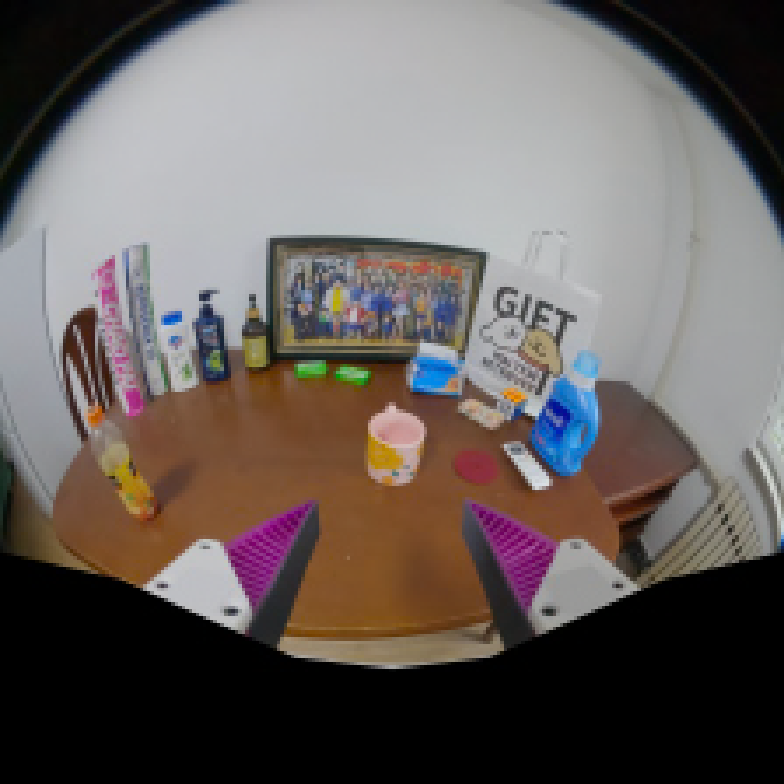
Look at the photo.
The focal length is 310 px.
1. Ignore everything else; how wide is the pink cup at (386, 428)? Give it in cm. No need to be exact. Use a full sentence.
The estimated width of the pink cup at (386, 428) is 8 cm.
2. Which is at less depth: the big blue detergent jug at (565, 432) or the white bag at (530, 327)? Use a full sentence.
Between the big blue detergent jug at (565, 432) and the white bag at (530, 327), the one that comes first in depth is the big blue detergent jug.
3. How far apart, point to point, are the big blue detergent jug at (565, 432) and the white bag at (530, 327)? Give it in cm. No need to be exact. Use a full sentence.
As the crow flies, the big blue detergent jug at (565, 432) to the white bag at (530, 327) is 27 cm.
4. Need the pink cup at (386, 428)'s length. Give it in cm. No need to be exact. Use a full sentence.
The longest visible dimension of the pink cup at (386, 428) is 13 cm.
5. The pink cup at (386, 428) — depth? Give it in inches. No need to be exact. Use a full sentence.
The depth of the pink cup at (386, 428) is 22 in.
